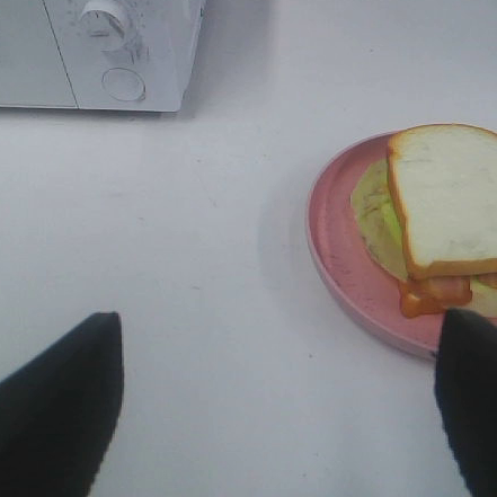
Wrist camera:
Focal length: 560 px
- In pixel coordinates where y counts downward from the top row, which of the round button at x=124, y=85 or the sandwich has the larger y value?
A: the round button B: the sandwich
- B
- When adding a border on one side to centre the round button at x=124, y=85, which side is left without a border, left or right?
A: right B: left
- A
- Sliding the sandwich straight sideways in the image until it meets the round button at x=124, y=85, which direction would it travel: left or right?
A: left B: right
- A
